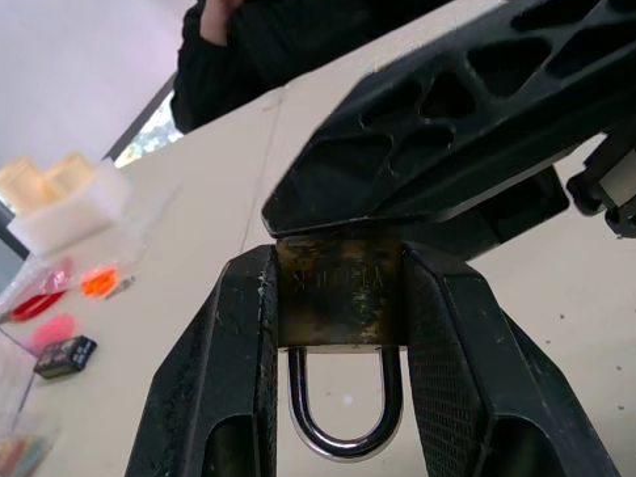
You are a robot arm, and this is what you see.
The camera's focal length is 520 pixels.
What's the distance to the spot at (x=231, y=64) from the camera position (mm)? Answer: approximately 861 mm
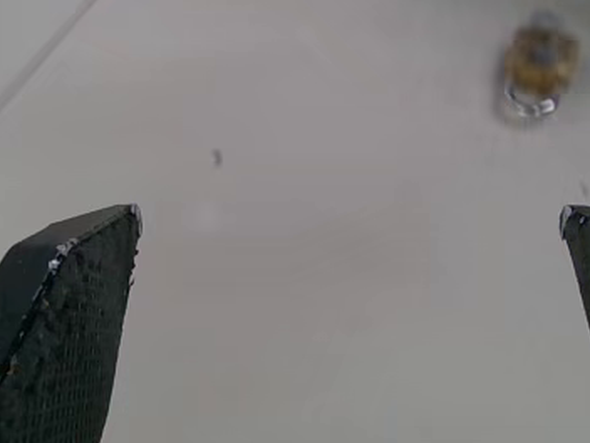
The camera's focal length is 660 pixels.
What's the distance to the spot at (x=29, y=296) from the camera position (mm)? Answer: approximately 68 mm
